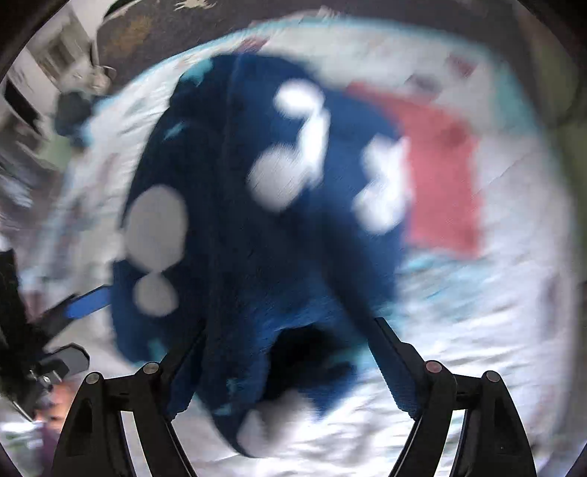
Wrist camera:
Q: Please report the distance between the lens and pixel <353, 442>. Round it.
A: 13 centimeters
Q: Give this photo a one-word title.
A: Laundry
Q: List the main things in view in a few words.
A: Spotted blue cloth, red cloth, patterned pale surface, black gripper fingers
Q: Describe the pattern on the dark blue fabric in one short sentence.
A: It has large, rounded white spots scattered over a dark blue background.
